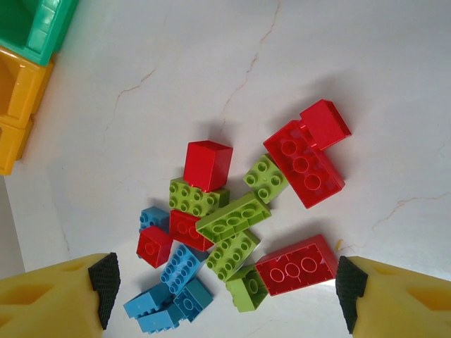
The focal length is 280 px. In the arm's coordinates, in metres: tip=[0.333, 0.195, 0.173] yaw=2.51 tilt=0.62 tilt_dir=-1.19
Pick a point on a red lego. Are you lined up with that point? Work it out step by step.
Red lego: at (306, 263)
Going straight down, the gripper lands at: (321, 189)
Offset right in the picture ≈ -0.009 m
Offset up in the picture ≈ -0.064 m
Picture right, in the arm's axes = (cos(yaw), sin(yaw)) = (cos(2.51), sin(2.51)) = (-0.807, 0.590)
Picture up, in the arm's axes = (-sin(yaw), cos(yaw)) = (-0.590, -0.807)
Move = offset right × picture right + offset up × picture up = -0.009 × (-0.807, 0.590) + (-0.064) × (-0.590, -0.807) = (0.045, 0.046) m
Goal = tip + move = (0.333, 0.195) + (0.045, 0.046) = (0.378, 0.241) m
Distance to move = √(0.045² + 0.046²) = 0.064 m
Lined up (within 0.02 m)? 0.064 ≥ 0.02, so no
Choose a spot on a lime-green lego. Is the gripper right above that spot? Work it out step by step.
Lime-green lego: at (246, 288)
Going straight down, the gripper lands at: (321, 189)
Offset right in the picture ≈ -0.061 m
Offset up in the picture ≈ -0.101 m
Picture right, in the arm's axes = (cos(yaw), sin(yaw)) = (cos(2.51), sin(2.51)) = (-0.807, 0.590)
Picture up, in the arm's axes = (-sin(yaw), cos(yaw)) = (-0.590, -0.807)
Move = offset right × picture right + offset up × picture up = -0.061 × (-0.807, 0.590) + (-0.101) × (-0.590, -0.807) = (0.109, 0.046) m
Goal = tip + move = (0.333, 0.195) + (0.109, 0.046) = (0.442, 0.241) m
Distance to move = √(0.109² + 0.046²) = 0.118 m
Lined up (within 0.02 m)? 0.118 ≥ 0.02, so no
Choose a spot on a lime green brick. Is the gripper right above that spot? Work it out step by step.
Lime green brick: at (248, 210)
Going straight down, the gripper lands at: (321, 189)
Offset right in the picture ≈ -0.065 m
Offset up in the picture ≈ -0.029 m
Picture right, in the arm's axes = (cos(yaw), sin(yaw)) = (cos(2.51), sin(2.51)) = (-0.807, 0.590)
Picture up, in the arm's axes = (-sin(yaw), cos(yaw)) = (-0.590, -0.807)
Move = offset right × picture right + offset up × picture up = -0.065 × (-0.807, 0.590) + (-0.029) × (-0.590, -0.807) = (0.070, -0.015) m
Goal = tip + move = (0.333, 0.195) + (0.070, -0.015) = (0.403, 0.180) m
Distance to move = √(0.070² + (-0.015)²) = 0.072 m
Lined up (within 0.02 m)? 0.072 ≥ 0.02, so no
